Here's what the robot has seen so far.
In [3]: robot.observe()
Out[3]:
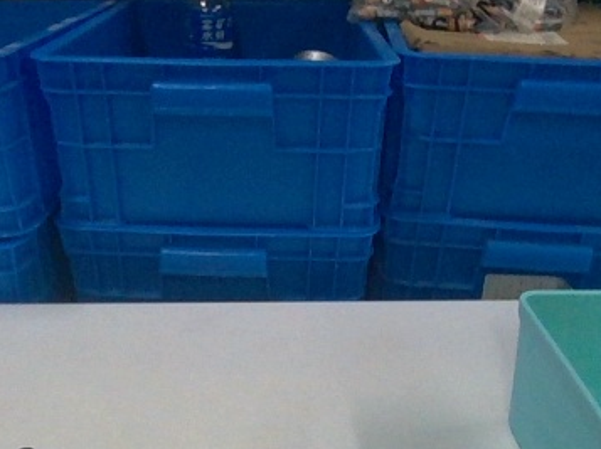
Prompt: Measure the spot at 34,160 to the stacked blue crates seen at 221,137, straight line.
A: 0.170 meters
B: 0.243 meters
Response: A: 0.170 meters

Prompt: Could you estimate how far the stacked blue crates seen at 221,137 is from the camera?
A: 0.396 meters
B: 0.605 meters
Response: B: 0.605 meters

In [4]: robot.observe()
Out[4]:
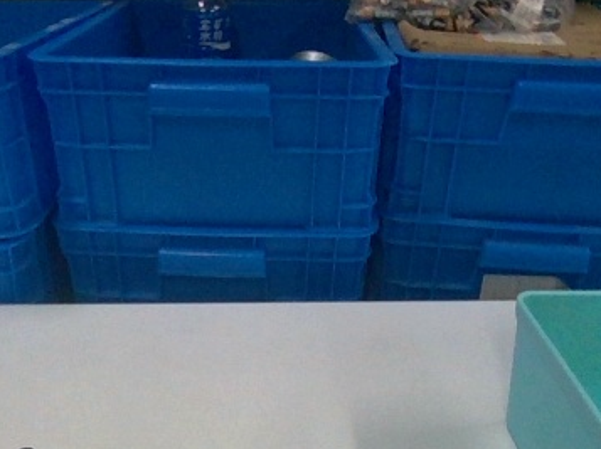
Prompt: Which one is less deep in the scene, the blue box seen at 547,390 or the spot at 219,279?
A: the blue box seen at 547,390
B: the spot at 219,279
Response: A: the blue box seen at 547,390

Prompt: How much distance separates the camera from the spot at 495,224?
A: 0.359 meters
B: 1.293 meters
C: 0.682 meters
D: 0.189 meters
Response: C: 0.682 meters

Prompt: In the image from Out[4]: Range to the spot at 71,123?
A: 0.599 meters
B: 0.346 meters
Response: A: 0.599 meters

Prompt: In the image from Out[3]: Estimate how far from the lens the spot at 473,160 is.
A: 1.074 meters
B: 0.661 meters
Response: B: 0.661 meters

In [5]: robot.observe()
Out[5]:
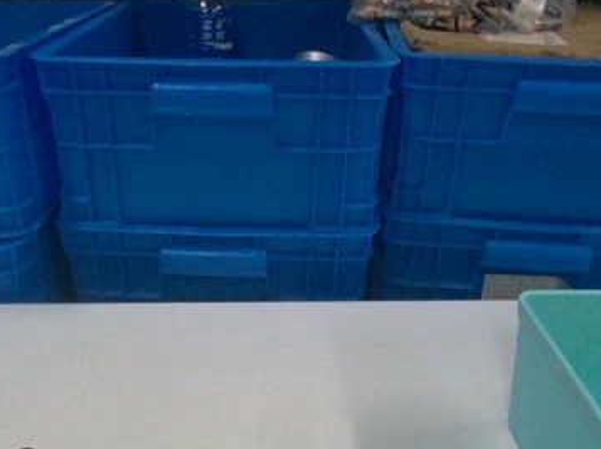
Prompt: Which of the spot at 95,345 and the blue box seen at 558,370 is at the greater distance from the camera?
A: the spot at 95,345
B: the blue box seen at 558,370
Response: A: the spot at 95,345

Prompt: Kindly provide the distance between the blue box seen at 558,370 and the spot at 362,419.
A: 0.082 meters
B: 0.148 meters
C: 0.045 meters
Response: B: 0.148 meters

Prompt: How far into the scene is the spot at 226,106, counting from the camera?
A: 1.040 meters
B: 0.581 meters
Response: B: 0.581 meters

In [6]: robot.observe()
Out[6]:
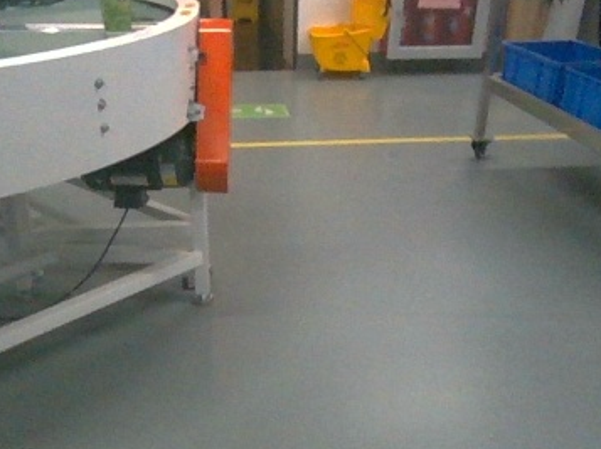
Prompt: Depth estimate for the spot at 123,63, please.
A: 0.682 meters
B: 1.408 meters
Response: B: 1.408 meters

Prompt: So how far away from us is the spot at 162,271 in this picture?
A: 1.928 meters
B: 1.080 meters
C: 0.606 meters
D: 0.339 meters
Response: A: 1.928 meters

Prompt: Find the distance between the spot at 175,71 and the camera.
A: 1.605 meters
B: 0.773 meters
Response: A: 1.605 meters

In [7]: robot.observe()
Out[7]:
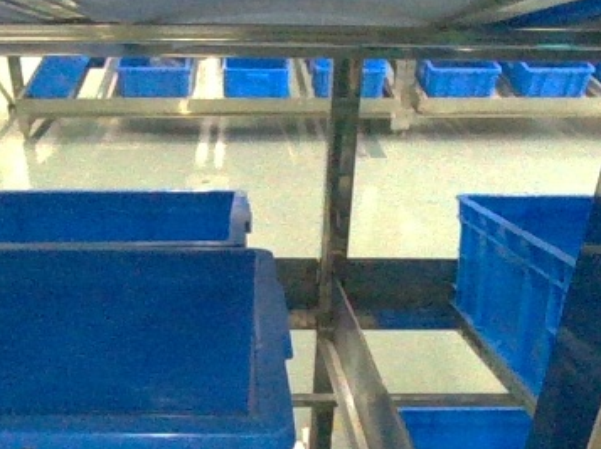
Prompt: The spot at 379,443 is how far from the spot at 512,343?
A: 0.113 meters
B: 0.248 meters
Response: B: 0.248 meters

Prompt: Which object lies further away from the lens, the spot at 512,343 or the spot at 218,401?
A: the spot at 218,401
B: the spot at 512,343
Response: B: the spot at 512,343

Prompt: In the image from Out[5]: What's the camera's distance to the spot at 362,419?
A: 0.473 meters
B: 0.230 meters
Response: A: 0.473 meters

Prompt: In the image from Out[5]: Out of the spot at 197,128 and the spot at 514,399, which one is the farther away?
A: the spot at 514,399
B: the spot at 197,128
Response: B: the spot at 197,128

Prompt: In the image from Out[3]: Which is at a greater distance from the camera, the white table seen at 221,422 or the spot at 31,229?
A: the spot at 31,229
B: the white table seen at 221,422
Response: A: the spot at 31,229

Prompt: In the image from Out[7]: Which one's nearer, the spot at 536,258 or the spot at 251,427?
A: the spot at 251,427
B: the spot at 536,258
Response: A: the spot at 251,427

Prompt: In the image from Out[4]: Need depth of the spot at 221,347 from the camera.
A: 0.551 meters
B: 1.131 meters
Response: A: 0.551 meters

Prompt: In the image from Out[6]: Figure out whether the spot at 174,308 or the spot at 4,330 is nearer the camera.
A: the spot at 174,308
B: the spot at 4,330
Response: B: the spot at 4,330

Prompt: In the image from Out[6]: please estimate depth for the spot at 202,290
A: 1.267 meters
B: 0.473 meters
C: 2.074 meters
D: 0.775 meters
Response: C: 2.074 meters

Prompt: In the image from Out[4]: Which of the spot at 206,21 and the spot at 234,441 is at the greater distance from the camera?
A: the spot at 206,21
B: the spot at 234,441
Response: A: the spot at 206,21

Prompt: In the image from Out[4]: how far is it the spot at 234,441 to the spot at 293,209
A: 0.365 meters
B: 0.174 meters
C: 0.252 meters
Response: C: 0.252 meters

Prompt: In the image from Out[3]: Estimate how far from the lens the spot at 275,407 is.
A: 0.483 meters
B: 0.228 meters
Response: A: 0.483 meters

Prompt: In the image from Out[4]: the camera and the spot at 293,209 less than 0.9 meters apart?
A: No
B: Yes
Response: B: Yes

